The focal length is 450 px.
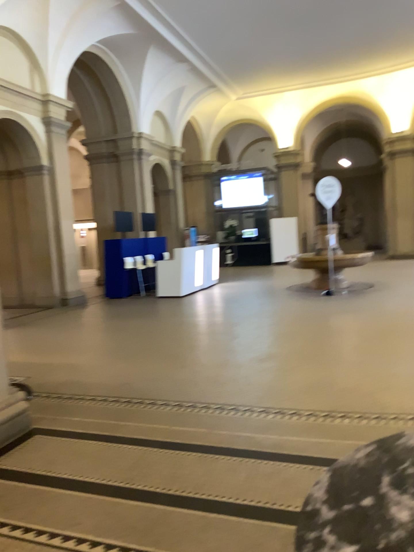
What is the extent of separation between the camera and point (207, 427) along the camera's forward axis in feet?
11.2

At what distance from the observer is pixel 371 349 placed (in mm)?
4949

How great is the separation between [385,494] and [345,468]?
2.7 inches

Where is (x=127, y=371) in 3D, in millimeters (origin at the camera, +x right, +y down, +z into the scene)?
(-836, 1070, 4824)

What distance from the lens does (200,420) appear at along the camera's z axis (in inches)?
139

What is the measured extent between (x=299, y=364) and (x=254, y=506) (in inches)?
97.6

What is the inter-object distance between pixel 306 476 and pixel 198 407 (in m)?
1.34

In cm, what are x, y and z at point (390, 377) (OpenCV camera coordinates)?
(167, 97, 411)

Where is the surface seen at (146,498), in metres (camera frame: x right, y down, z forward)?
(-0.33, 1.26, 2.50)

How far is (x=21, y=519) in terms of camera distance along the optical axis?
2.38 m

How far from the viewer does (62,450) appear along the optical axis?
124 inches

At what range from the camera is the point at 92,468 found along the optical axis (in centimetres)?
288

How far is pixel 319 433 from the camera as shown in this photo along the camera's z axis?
10.3 ft

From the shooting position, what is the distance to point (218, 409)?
3725 millimetres

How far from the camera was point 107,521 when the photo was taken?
2326 mm
